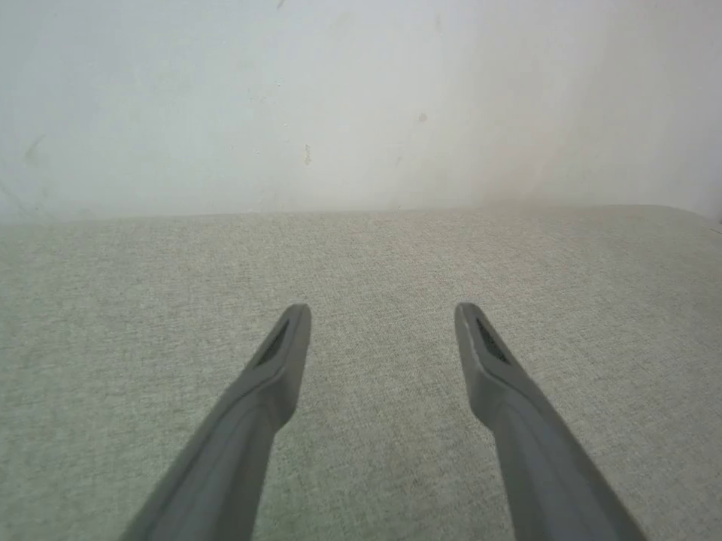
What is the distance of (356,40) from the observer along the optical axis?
0.34 meters

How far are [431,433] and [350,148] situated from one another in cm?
32.8

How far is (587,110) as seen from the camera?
486mm

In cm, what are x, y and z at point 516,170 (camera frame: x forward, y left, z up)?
(50.7, -22.1, 14.4)

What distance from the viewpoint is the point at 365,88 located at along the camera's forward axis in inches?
14.41

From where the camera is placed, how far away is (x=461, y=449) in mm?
136

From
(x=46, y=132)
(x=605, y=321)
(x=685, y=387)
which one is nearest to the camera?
(x=685, y=387)

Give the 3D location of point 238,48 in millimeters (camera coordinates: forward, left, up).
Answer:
(311, 102, 186)

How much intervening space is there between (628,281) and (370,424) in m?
0.23

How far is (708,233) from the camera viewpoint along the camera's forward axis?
37.0 centimetres

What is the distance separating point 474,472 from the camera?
13.0 cm

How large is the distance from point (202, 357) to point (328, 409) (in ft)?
0.20

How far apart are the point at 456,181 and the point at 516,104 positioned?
0.12 m

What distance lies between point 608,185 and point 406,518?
0.69 m

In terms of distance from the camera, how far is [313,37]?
0.32m

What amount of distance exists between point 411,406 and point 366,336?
0.04 meters

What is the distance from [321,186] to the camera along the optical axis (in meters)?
0.42

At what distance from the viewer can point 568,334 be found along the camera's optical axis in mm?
196

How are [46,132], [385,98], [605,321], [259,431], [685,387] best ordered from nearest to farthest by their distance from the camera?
[259,431] < [685,387] < [605,321] < [46,132] < [385,98]

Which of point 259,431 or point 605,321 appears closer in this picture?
point 259,431

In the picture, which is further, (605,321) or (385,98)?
(385,98)

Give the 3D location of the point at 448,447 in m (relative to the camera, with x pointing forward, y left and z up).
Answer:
(0.137, -0.032, -0.066)

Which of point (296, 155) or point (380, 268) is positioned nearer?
point (380, 268)
